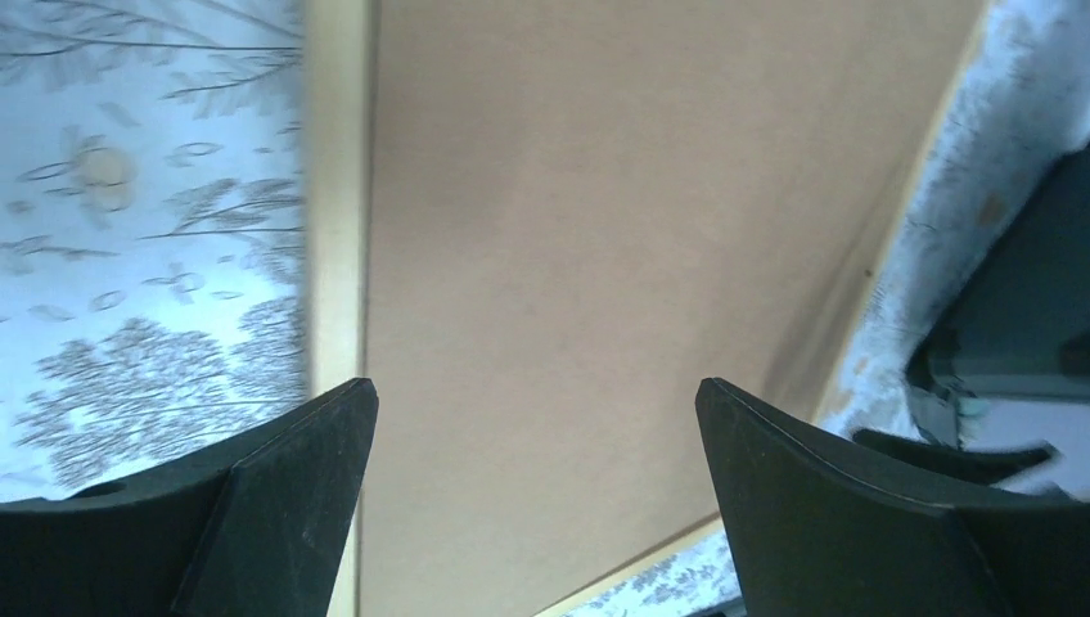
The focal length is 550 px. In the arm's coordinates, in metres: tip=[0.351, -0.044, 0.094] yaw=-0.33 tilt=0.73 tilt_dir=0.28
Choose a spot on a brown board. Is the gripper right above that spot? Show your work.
Brown board: at (648, 153)
Spot straight below the gripper: (423, 291)
Offset right in the picture ~ 0.104 m
Offset up in the picture ~ 0.038 m
Picture right, in the arm's axes = (cos(yaw), sin(yaw)) = (cos(-0.33), sin(-0.33)) = (0.946, -0.324)
Picture up, in the arm's axes = (-sin(yaw), cos(yaw)) = (0.324, 0.946)
Move = offset right * picture right + offset up * picture up = 0.104 * (0.946, -0.324) + 0.038 * (0.324, 0.946) = (0.111, 0.002) m
Target = tip + move = (0.351, -0.044) + (0.111, 0.002) = (0.462, -0.042) m
Distance to move = sqrt(0.111**2 + 0.002**2) = 0.111 m
Lined up (within 0.02 m)? 0.111 >= 0.02, so no
